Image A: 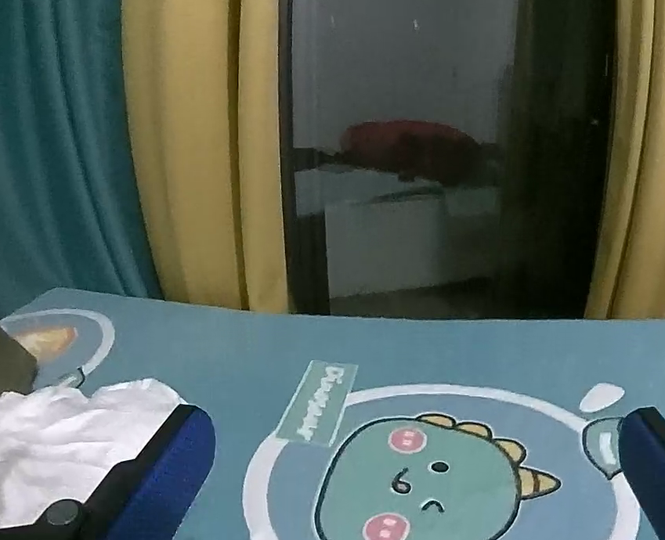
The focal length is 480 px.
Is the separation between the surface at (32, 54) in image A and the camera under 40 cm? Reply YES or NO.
NO
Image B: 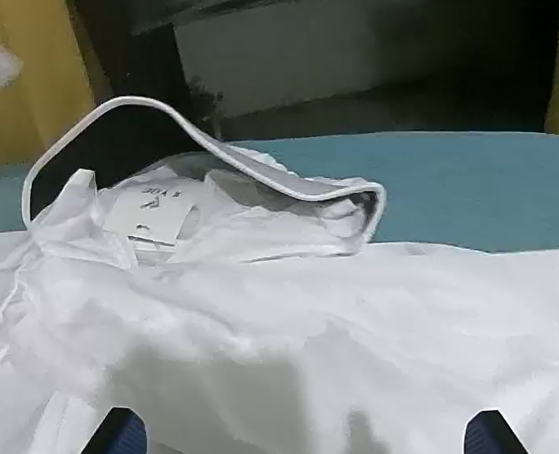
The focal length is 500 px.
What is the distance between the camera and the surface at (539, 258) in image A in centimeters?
119.7
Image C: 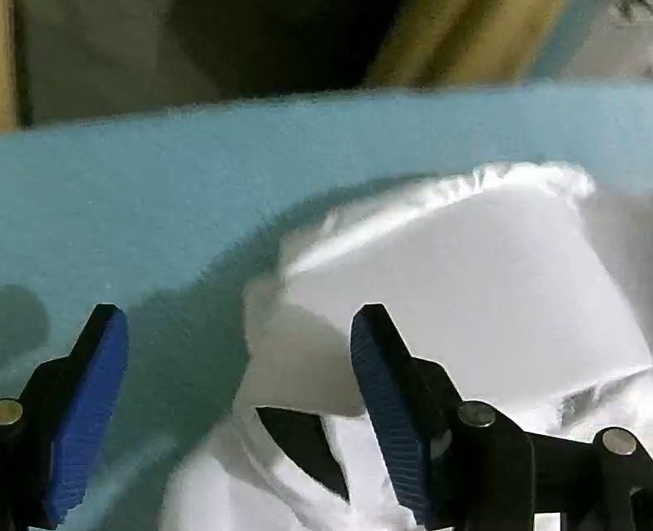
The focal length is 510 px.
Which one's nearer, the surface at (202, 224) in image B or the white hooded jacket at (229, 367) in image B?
white hooded jacket at (229, 367) in image B
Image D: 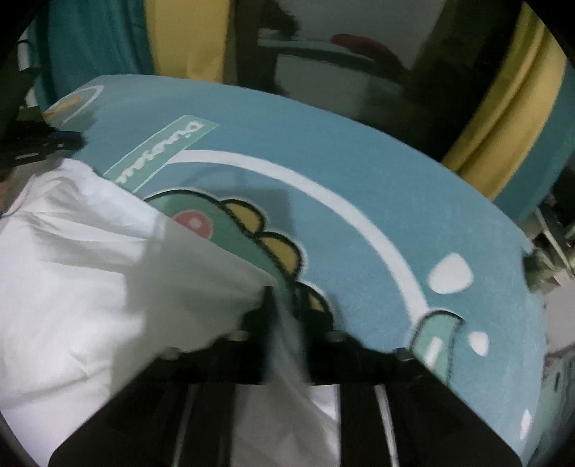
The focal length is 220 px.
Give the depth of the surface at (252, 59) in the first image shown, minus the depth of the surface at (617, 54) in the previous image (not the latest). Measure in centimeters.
-63.4
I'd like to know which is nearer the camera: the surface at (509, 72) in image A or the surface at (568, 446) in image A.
surface at (568, 446) in image A
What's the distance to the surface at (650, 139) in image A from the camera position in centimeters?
74.0
